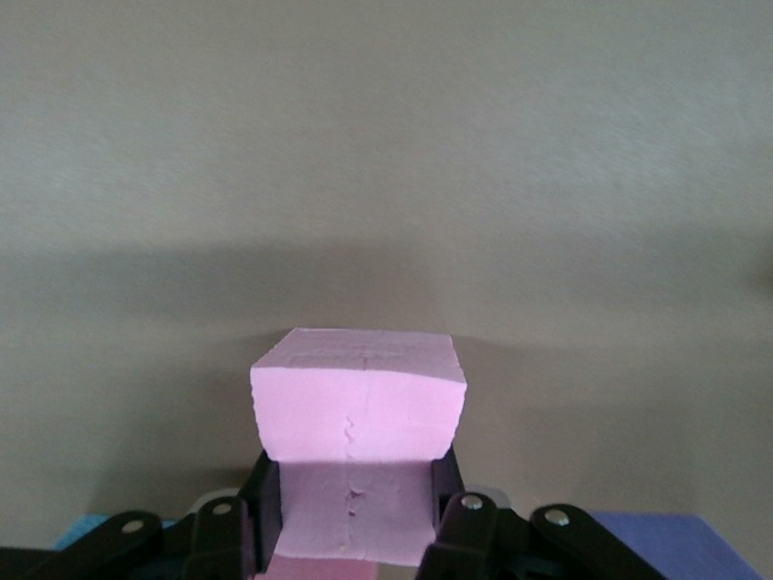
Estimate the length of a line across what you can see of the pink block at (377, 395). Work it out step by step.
True size: about 5.9 cm
Edges: (254, 395), (463, 395)
Apparent size = 463 - 254 = 209 px
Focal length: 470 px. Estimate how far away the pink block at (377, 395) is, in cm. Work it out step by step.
Distance from the camera = focal length * true size / apparent size = 470 * 5.9 / 209 = 13.3 cm
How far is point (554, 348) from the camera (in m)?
0.190
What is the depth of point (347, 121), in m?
0.179
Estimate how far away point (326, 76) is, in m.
0.177
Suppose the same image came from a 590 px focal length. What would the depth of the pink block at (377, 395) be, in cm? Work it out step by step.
Distance from the camera = focal length * true size / apparent size = 590 * 5.9 / 209 = 16.7 cm
